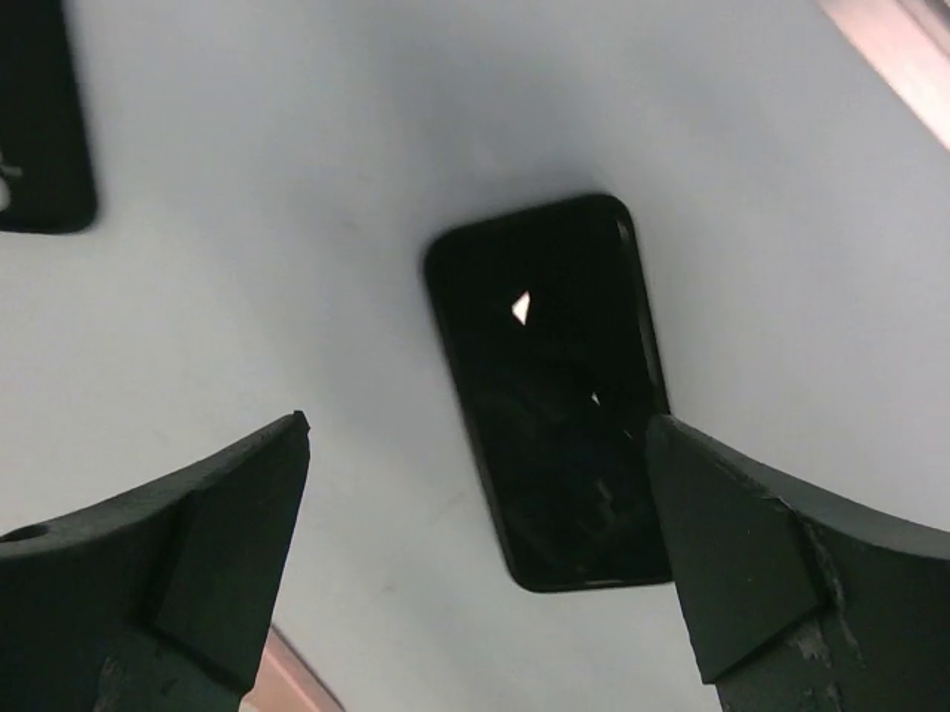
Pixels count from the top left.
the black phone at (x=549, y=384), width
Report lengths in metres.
Probably around 0.075 m.
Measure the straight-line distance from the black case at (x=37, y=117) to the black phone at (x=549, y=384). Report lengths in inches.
They're about 8.9 in apart.
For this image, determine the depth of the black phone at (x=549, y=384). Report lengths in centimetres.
It's roughly 21.4 cm from the lens.
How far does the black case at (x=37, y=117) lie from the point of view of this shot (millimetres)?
I'd estimate 227 mm.
